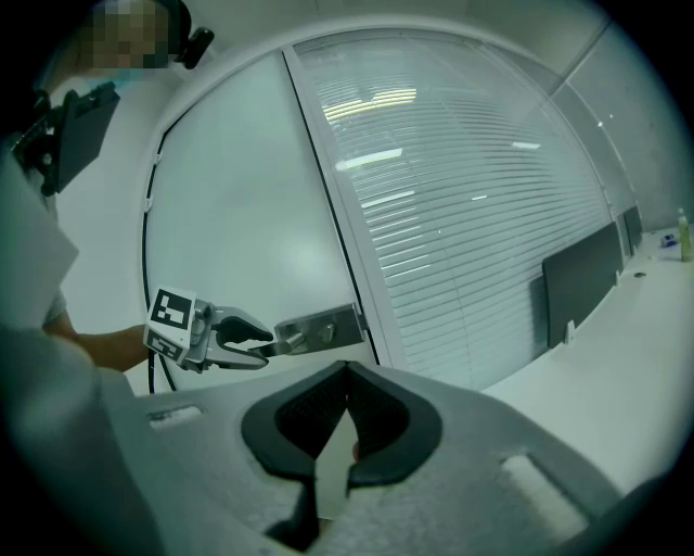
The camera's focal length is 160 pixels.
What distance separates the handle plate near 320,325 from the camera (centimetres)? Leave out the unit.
27.5
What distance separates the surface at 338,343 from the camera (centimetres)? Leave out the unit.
26.9
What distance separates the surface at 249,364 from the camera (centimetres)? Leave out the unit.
20.7
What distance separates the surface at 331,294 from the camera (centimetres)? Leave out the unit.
34.7
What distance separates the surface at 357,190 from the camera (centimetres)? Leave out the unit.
32.9
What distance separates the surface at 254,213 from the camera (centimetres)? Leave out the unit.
36.5
